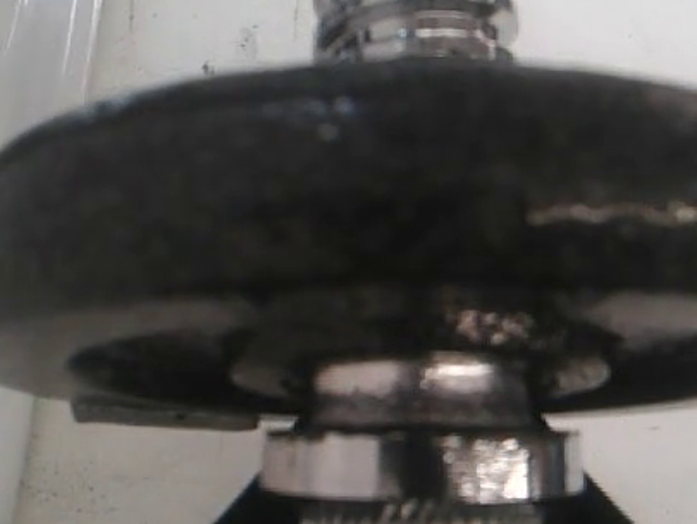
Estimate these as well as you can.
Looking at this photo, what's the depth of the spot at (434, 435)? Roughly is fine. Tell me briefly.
Around 7 centimeters.
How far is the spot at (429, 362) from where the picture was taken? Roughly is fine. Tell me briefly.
Somewhere near 7 centimeters.
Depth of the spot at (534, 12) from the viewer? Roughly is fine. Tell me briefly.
The depth is 25 centimeters.
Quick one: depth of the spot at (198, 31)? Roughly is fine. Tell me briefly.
Close to 21 centimeters.
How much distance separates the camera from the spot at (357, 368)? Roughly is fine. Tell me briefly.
The depth is 7 centimeters.
